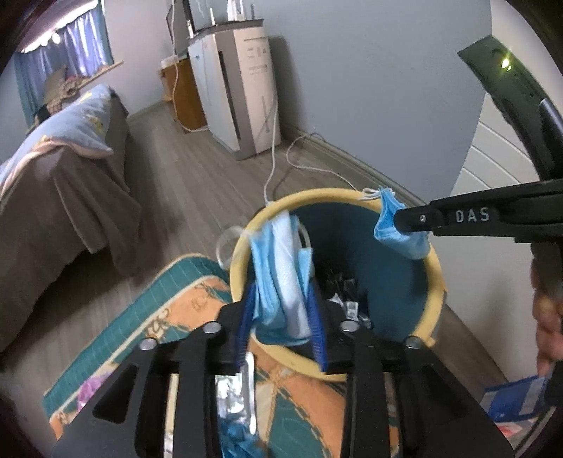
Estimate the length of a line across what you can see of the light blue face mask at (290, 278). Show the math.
Actual size ~ 3.2 cm
Edge pixels: (255, 280), (310, 277)
Apparent size = sqrt((310 - 255)**2 + (280 - 277)**2) = 55 px
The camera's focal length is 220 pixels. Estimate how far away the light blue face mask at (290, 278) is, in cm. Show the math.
Depth = focal length * actual size / apparent size = 220 * 3.2 / 55 = 12.8 cm
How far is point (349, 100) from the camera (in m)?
0.560
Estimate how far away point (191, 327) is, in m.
0.227
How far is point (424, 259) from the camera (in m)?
0.233
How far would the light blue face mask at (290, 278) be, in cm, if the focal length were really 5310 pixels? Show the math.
Depth = focal length * actual size / apparent size = 5310 * 3.2 / 55 = 308.9 cm
